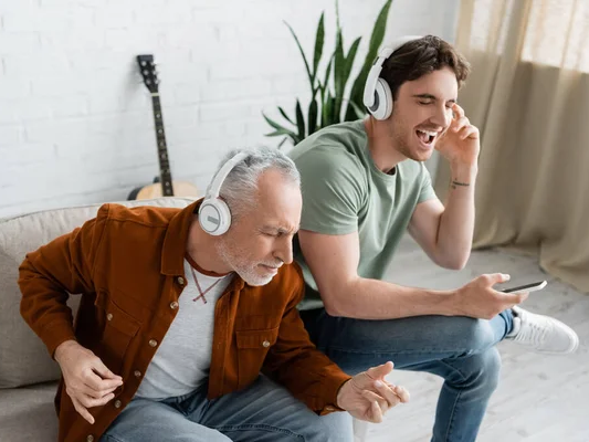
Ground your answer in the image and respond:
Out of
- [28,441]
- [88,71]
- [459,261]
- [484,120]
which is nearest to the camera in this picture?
[28,441]

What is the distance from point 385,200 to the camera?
192 cm

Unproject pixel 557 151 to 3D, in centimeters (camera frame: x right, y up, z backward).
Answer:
(112, 29, -344)

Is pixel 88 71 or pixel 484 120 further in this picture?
pixel 484 120

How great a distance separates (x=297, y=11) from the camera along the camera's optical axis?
3385 millimetres

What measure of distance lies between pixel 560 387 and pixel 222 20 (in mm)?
1855

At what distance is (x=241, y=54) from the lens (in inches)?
129

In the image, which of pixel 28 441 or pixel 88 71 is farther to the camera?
pixel 88 71

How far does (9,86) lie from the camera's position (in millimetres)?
2786

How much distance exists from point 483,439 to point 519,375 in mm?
426

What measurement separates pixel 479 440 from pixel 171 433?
46.9 inches

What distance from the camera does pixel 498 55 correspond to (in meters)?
3.55

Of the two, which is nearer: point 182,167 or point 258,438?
point 258,438

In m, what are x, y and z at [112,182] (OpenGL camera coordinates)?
(-0.71, 0.15, -3.13)

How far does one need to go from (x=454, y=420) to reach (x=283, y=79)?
190cm

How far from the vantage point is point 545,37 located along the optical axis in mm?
3390

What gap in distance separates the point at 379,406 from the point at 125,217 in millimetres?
621

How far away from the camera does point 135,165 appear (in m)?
3.18

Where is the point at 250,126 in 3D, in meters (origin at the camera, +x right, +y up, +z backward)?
(-0.19, 0.40, -3.42)

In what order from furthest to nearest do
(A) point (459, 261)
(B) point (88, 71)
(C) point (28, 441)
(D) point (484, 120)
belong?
(D) point (484, 120) → (B) point (88, 71) → (A) point (459, 261) → (C) point (28, 441)

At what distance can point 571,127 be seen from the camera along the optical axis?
3.38 m

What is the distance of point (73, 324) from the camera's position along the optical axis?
66.5 inches

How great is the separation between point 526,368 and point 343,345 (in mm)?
1179
